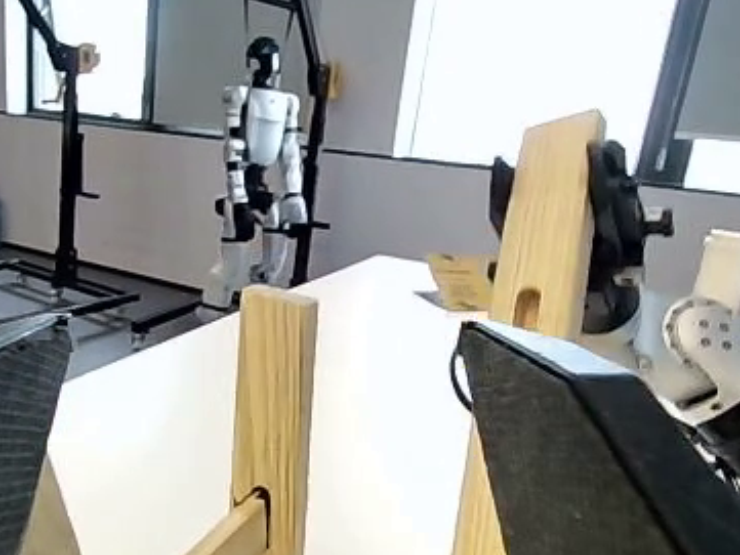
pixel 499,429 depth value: 3.6 inches
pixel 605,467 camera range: 2.6 inches
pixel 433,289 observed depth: 49.4 inches
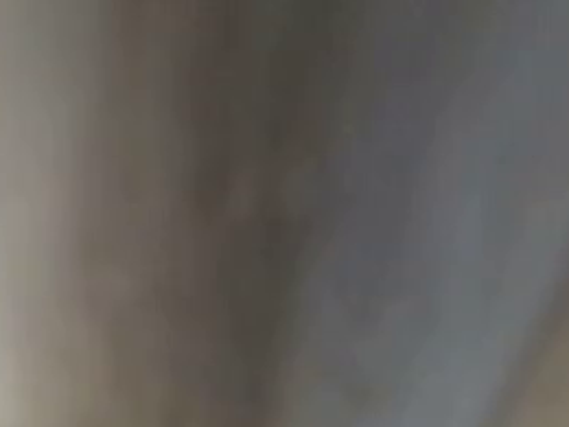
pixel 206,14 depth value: 3.2 inches
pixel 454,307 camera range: 3.4 inches
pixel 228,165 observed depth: 3.4 inches
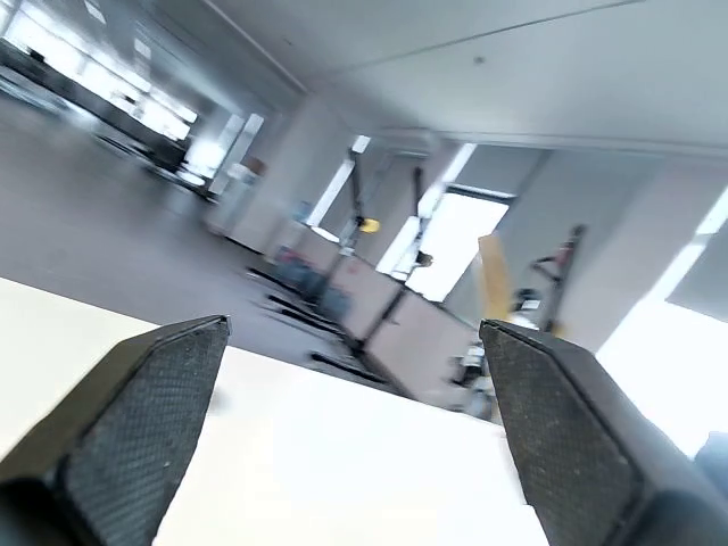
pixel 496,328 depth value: 3.7 inches
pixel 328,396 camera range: 20.9 inches
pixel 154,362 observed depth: 2.5 inches
